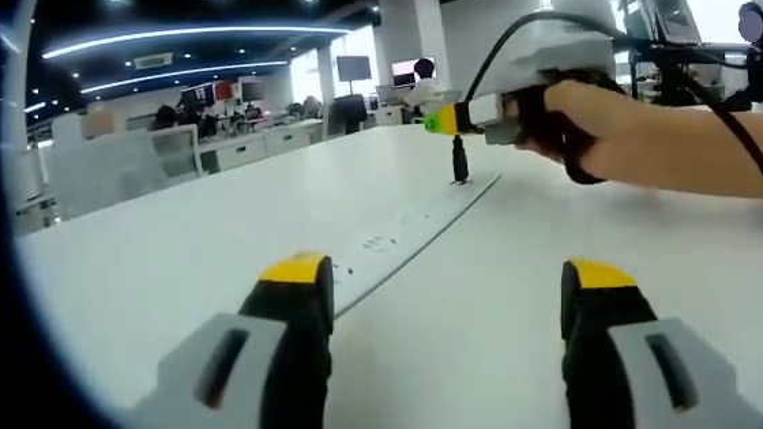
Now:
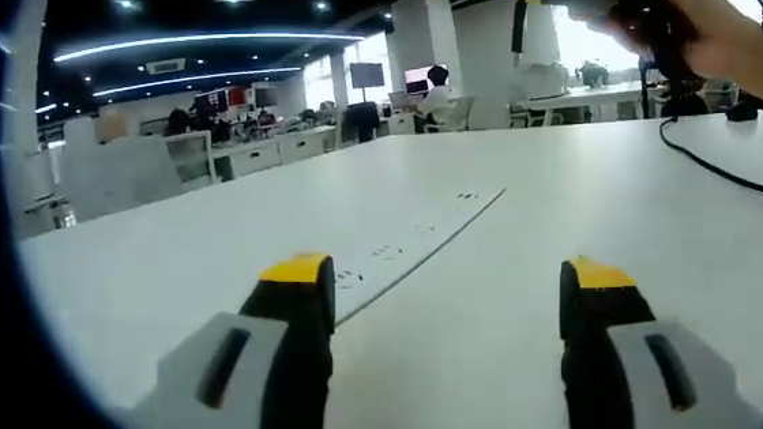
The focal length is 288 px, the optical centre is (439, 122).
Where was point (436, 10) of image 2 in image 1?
[424, 3]
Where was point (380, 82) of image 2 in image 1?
[367, 75]
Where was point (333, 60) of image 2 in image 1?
[320, 53]
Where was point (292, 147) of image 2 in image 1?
[278, 141]
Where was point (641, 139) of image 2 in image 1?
hidden
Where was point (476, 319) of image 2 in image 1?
[475, 311]
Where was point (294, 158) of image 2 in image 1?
[281, 151]
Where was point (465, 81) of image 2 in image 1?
[452, 73]
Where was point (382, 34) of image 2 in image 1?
[369, 27]
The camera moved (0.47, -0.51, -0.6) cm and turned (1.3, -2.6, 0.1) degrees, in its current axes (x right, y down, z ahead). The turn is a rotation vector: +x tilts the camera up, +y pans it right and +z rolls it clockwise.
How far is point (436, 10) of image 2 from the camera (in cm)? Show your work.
Same point in image 1: (424, 3)
Lens distortion: too large to triangulate
Depth by eye: about 419.6 cm
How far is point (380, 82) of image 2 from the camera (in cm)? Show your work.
Same point in image 1: (367, 75)
Lens distortion: small
With the camera's turn undone = (367, 75) rotated by (-1.3, 2.6, -0.1) degrees = (381, 82)
Disparity in x = 381 - 380 = 1 px, too small to triangulate
Depth by eye: about 404.5 cm
